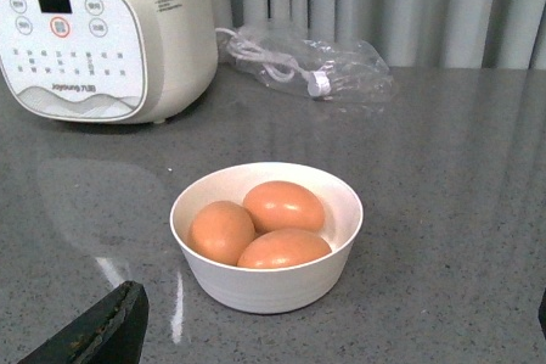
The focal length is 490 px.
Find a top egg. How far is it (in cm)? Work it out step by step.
Position in the image: (276, 205)
Opposite edges: (245, 207), (322, 204)
Apparent span = √((322 − 245)² + (207 − 204)²) = 77 px
Actual span ≈ 5.3 cm
Distance from the camera = focal length × actual span / apparent span = 490 × 5.3 / 77 = 33.7 cm
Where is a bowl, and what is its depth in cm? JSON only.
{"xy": [285, 289], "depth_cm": 26.6}
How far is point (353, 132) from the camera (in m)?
0.52
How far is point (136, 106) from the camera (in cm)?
47.4
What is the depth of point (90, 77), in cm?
46.2
